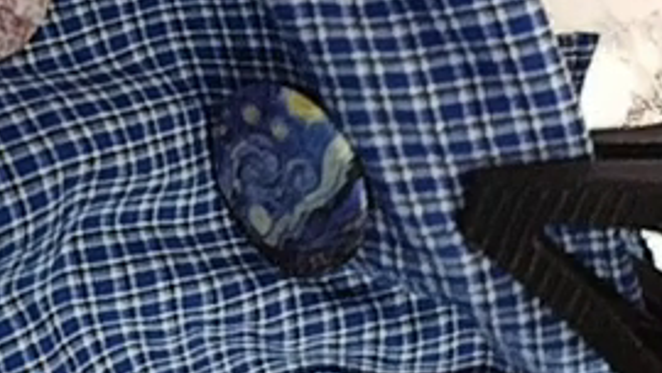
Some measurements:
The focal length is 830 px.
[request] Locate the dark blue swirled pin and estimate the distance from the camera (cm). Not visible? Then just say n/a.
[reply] (290, 177), 18.3 cm
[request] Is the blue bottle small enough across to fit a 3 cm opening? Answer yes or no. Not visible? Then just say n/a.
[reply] n/a
